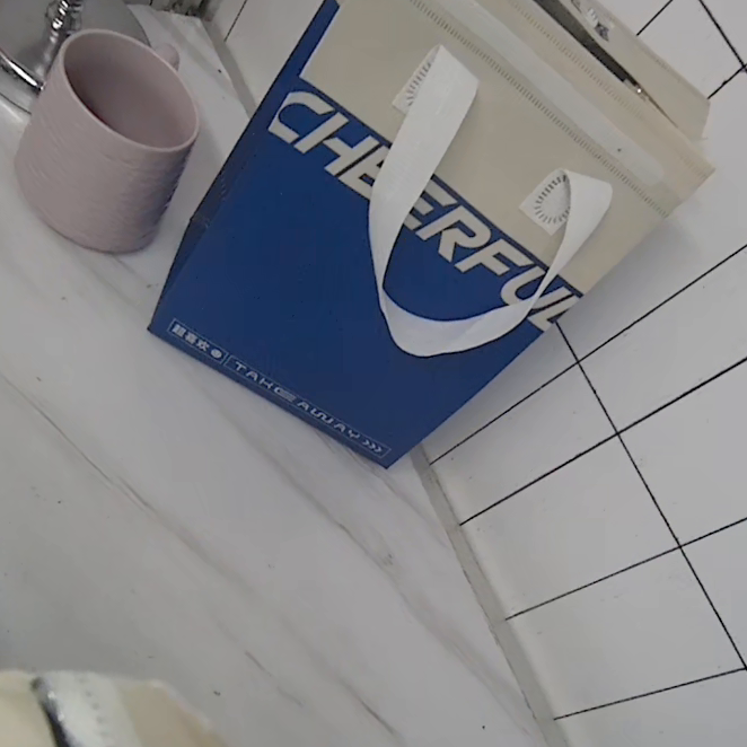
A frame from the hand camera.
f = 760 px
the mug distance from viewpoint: 18 inches
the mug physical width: 4 inches
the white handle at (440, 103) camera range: 14 inches
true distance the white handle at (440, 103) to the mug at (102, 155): 8 inches
